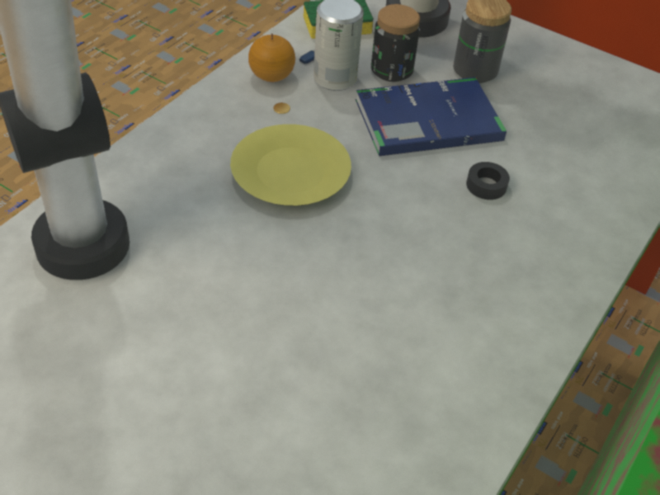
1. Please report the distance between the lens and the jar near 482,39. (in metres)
1.25 m
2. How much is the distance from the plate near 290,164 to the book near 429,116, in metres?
0.22 m
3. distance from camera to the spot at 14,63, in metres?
0.79 m
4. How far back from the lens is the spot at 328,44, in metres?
1.22 m
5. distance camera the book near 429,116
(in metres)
1.23 m
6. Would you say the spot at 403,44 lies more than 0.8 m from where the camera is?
yes
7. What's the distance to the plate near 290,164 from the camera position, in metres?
1.16 m
